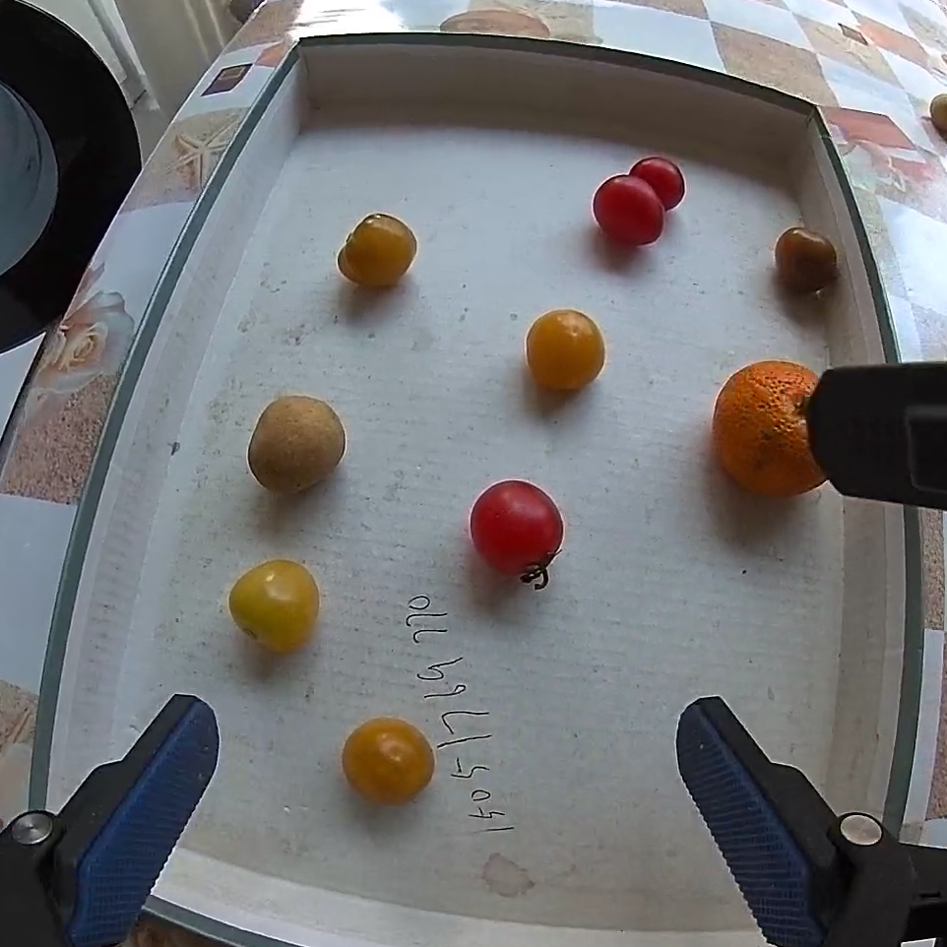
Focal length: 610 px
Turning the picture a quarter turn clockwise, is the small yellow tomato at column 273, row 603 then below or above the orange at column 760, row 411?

Above.

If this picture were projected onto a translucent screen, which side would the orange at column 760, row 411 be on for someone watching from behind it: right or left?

Left.

